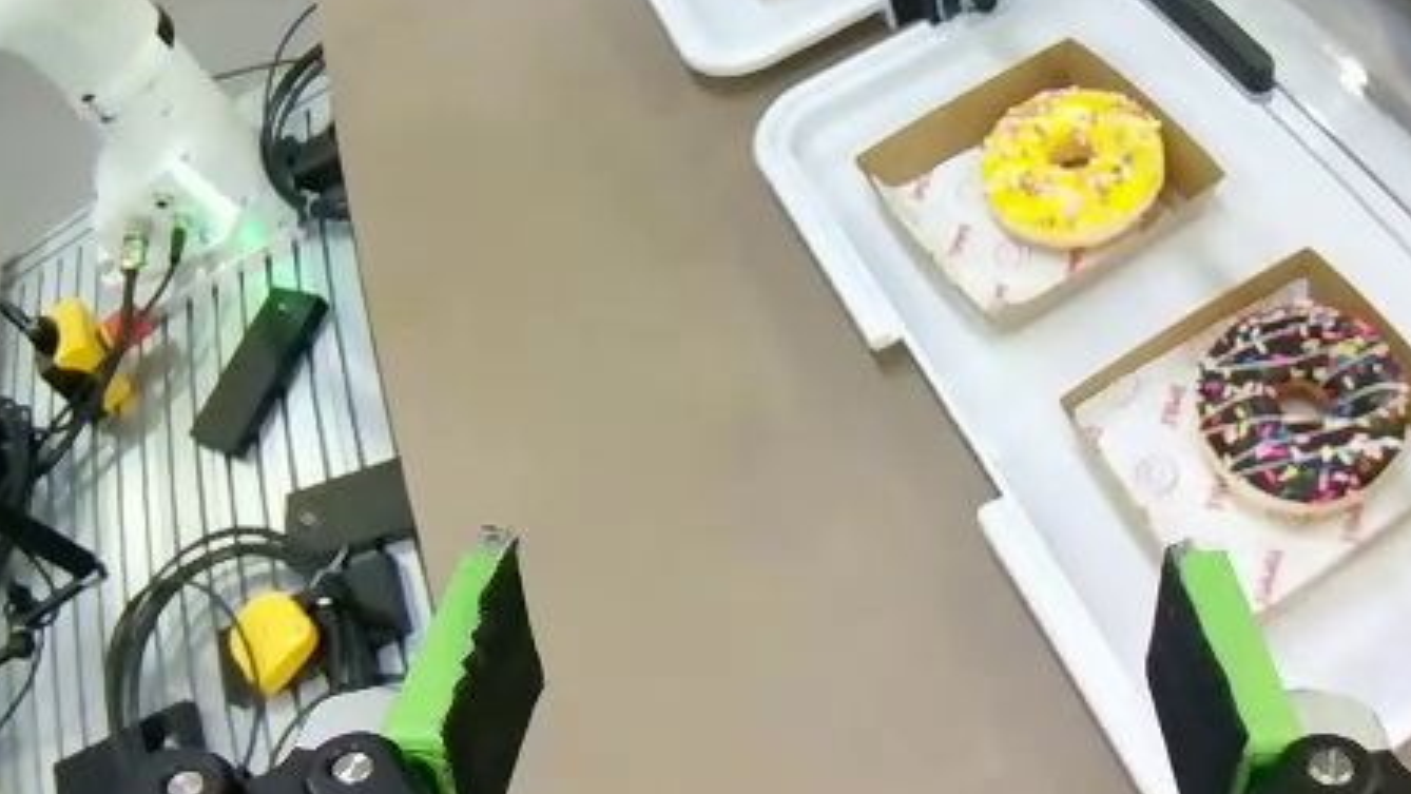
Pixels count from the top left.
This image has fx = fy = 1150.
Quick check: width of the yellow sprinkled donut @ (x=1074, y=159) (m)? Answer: 0.091 m.
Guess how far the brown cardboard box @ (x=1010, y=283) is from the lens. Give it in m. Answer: 0.558 m.
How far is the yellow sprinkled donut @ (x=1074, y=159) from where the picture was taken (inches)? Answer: 22.9 in.
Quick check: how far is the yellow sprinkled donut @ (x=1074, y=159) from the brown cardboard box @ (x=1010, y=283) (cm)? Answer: 7.8 cm.
